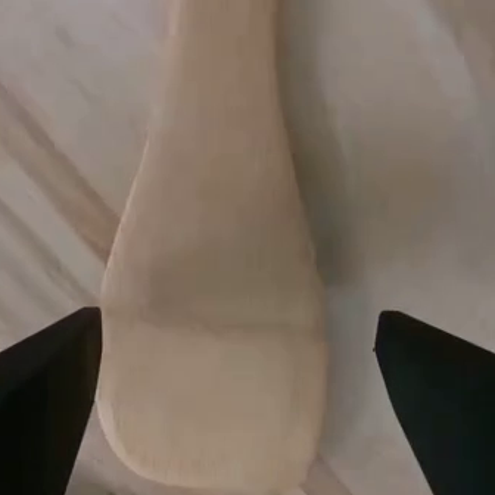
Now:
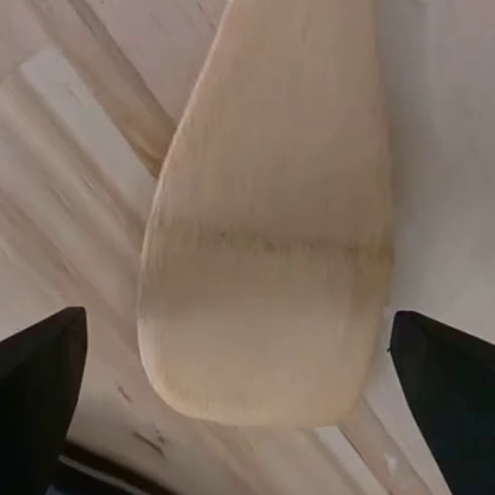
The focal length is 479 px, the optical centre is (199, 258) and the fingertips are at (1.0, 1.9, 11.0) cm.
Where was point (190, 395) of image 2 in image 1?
[150, 459]
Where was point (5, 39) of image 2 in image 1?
out of view
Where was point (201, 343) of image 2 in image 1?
[159, 415]
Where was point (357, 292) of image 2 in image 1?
[297, 369]
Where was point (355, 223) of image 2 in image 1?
[288, 307]
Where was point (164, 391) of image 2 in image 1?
[125, 455]
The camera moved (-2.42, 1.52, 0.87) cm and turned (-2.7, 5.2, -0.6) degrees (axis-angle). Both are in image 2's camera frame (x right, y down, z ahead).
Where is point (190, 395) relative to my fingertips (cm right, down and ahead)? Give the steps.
Same point in image 1: (150, 459)
Lens distortion: small
With the camera's turn undone = (150, 459) rotated by (2.7, -5.2, 0.6) degrees = (105, 435)
Shift in x = 105 - 190 = -85 px
Pixels from centre = 105 - 199 = -94 px
Depth = (focal length * move right - pixels from centre * move ahead) / shift = (479 * (-2.42) - (-94) * 0.87) / (-85) = (-1159.18 - (-81.78)) / (-85) = -1077.4 / (-85) = 12.7 cm
Right of the camera = (x - centre x) * depth / focal length = (190 - 199) * 12.7 / 479 = -0.2 cm
Down from the camera = (y - centre y) * depth / focal length = (395 - 258) * 12.7 / 479 = 3.6 cm
From the fingertips = (right, down, depth) - fingertips = (-0.2, 3.6, 12.7) - (1.0, 1.9, 11.0) = (-1.2, 1.7, 1.7) cm
Is that point where the fingertips would close? no
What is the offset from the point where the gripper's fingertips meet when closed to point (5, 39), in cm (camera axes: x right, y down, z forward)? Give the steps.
Same point in image 1: out of view, so can't triangulate
Estimated depth ≈ 9.8 cm
Right of the camera = (x - centre x) * depth / focal length = (5 - 199) * 9.8 / 479 = -4.0 cm
Down from the camera = (y - centre y) * depth / focal length = (39 - 258) * 9.8 / 479 = -4.5 cm
From the fingertips = (right, down, depth) - fingertips = (-4.0, -4.5, 9.8) - (1.0, 1.9, 11.0) = (-5.0, -6.4, -1.2) cm
Is that point where the fingertips would close? no
